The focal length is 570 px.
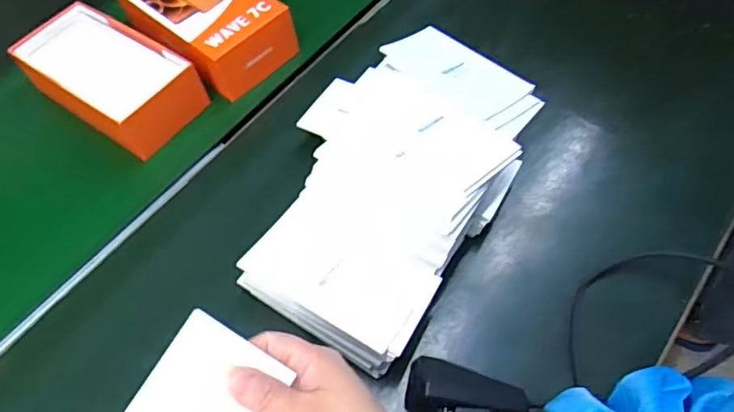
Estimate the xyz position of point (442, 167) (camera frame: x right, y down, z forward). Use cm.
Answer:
(5.5, -2.8, 40.9)

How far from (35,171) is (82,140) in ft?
0.193

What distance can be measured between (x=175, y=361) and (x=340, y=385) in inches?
3.34

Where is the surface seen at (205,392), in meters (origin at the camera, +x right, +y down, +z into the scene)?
(-0.082, 0.094, 0.286)

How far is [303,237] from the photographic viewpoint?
1.340 feet

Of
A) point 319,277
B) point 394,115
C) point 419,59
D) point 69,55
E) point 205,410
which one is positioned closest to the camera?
point 205,410

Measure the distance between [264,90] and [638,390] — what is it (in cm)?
40.9

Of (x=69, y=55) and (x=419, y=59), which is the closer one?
(x=419, y=59)

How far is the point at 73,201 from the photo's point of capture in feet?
1.918

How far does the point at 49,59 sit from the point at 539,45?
1.550 ft

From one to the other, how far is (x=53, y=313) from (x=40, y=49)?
272 mm

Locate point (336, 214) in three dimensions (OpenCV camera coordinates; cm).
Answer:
(-2.2, 0.6, 41.5)

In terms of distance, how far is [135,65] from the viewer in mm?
523

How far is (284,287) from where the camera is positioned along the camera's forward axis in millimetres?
394

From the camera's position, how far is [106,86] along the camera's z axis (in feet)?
1.680

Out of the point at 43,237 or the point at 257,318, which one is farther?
the point at 43,237

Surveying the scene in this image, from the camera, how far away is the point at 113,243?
47.8 cm

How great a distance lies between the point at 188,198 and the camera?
48.7cm

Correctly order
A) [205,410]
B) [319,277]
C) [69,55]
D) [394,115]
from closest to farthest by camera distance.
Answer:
[205,410] → [319,277] → [394,115] → [69,55]

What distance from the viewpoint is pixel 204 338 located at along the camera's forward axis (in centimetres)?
29.0

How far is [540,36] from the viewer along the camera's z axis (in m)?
0.549

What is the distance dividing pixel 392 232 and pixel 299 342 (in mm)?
120

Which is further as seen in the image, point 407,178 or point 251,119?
point 251,119
